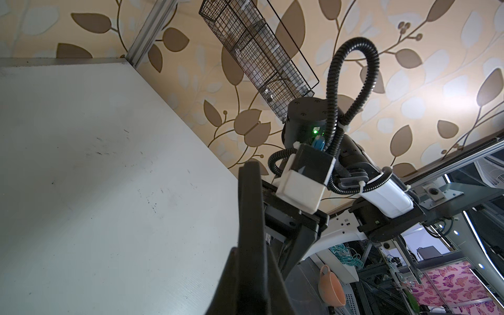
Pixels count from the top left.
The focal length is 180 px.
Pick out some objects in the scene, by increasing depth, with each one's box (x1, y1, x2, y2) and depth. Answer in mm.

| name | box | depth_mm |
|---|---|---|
| black wire basket | [199, 0, 319, 123] | 542 |
| orange plastic bucket | [318, 265, 346, 307] | 732 |
| white box | [316, 249, 359, 284] | 899 |

